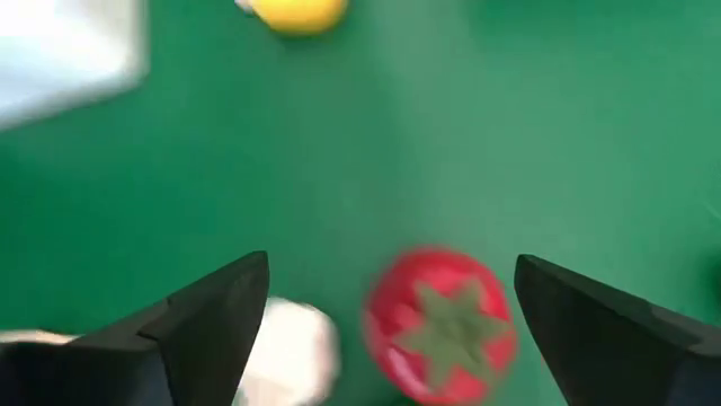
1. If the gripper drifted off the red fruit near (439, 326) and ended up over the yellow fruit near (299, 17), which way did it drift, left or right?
left
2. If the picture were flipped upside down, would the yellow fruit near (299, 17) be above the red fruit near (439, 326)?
no
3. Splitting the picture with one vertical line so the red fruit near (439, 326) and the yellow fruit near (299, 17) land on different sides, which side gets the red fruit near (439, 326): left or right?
right
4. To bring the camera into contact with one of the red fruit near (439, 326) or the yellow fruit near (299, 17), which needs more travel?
the yellow fruit
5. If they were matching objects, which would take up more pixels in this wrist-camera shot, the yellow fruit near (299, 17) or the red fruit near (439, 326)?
the red fruit
